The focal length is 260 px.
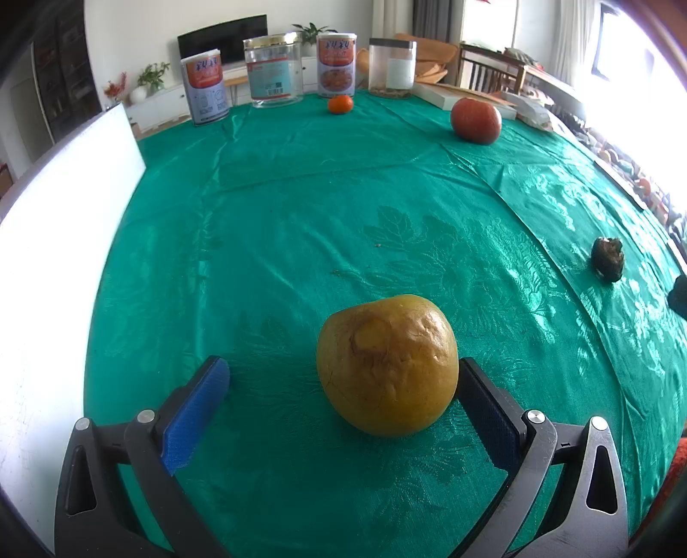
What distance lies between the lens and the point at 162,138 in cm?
30.5

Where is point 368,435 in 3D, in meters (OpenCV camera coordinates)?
(0.011, 0.062, 0.096)

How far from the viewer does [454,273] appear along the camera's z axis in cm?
14.5

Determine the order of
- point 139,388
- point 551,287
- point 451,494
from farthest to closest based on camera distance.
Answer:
1. point 551,287
2. point 139,388
3. point 451,494

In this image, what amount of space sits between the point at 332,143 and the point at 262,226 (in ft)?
0.447

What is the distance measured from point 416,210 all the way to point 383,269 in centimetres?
6.3

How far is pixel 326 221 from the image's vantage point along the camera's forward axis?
0.558 ft

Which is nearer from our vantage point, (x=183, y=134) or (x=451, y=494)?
(x=451, y=494)

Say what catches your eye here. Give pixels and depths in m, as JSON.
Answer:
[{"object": "yellow fruit", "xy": [387, 365], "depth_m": 0.075}]

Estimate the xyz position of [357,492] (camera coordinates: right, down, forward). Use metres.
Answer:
(0.006, 0.082, 0.081)

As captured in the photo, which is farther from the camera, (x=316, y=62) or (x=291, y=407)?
(x=316, y=62)

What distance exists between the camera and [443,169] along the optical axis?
21.7 cm

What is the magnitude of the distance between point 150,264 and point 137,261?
1.7cm

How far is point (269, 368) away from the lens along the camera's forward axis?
0.369ft

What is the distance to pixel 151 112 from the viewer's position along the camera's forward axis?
1.633 metres

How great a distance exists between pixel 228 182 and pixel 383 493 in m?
0.240

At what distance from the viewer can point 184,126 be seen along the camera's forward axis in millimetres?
325

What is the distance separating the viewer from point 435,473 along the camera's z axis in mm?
84
